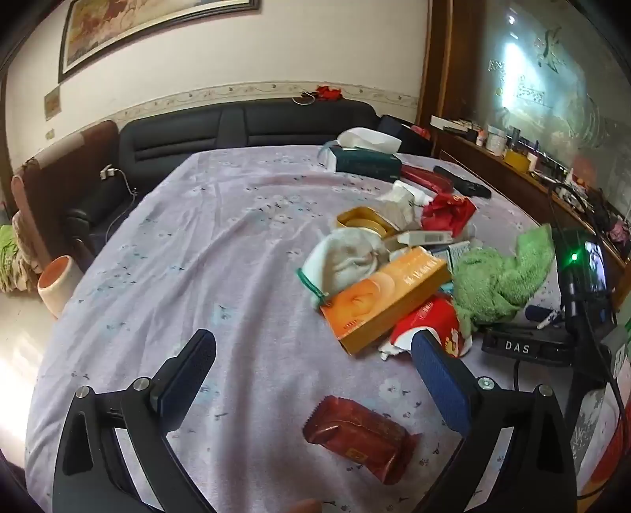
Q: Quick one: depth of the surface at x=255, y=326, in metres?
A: 0.209 m
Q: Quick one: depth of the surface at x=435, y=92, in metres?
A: 1.041 m
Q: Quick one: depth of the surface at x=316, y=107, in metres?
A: 1.292 m
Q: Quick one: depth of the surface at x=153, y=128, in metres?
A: 1.181 m
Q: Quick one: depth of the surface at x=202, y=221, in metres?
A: 0.374 m
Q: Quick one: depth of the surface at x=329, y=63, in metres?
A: 1.244 m
